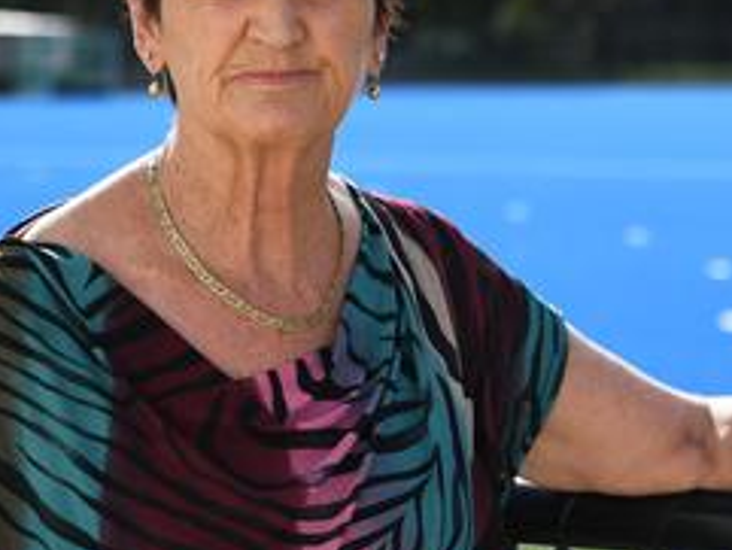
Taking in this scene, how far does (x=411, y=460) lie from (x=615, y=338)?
8943mm

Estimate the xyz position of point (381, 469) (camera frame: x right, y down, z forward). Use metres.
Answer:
(0.02, 0.20, 2.22)

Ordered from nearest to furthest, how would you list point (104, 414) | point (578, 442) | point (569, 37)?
point (104, 414)
point (578, 442)
point (569, 37)

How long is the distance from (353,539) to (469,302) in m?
0.36

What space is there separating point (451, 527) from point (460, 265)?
32cm

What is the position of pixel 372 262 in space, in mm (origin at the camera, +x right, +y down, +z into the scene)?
(7, -13, 2344)

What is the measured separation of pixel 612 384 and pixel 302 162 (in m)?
0.49

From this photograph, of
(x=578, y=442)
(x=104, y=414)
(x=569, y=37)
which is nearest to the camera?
(x=104, y=414)

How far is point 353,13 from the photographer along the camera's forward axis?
2.29 m

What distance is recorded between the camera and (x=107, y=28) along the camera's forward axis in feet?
204

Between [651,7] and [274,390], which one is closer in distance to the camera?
[274,390]

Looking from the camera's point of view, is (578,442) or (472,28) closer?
(578,442)

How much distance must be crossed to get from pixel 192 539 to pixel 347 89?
0.53 meters

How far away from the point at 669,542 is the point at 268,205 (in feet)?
1.99

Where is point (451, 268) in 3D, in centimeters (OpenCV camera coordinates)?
(10, -1, 244)

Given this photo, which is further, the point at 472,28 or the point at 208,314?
the point at 472,28

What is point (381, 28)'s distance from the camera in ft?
7.97

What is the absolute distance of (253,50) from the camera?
226cm

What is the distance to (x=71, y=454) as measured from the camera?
2120 mm

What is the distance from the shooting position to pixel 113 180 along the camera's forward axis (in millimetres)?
2317

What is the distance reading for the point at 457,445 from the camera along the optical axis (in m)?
2.32

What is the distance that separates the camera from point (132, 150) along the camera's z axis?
27.7m

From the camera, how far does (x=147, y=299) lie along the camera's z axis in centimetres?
221
